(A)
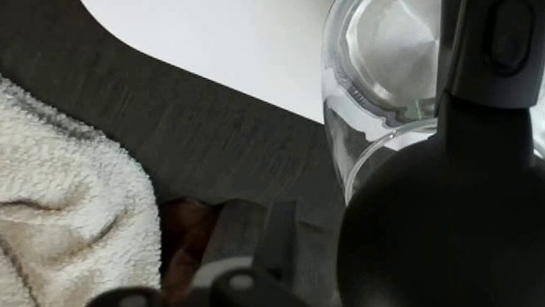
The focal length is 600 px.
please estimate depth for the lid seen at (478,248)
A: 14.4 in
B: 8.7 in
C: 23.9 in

B: 8.7 in

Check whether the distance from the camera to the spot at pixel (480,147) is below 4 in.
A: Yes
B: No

B: No

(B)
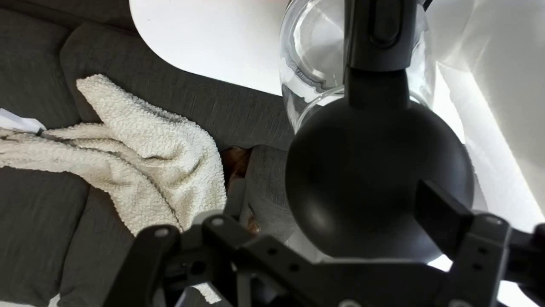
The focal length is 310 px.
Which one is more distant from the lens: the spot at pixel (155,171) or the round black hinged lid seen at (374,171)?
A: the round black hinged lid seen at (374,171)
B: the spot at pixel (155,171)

B: the spot at pixel (155,171)

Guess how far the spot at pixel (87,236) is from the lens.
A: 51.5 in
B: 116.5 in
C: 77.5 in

A: 51.5 in

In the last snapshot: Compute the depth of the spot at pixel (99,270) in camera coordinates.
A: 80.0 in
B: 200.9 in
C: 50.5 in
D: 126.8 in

C: 50.5 in

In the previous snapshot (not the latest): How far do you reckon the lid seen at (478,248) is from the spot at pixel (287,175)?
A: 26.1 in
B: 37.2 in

B: 37.2 in

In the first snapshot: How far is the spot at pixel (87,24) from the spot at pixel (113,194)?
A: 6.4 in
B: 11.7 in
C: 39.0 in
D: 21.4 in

B: 11.7 in

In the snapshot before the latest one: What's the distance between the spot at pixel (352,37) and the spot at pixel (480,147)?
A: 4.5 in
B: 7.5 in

B: 7.5 in

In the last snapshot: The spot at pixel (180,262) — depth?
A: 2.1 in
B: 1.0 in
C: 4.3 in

C: 4.3 in

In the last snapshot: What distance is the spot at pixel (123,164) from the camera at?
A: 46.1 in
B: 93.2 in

A: 46.1 in

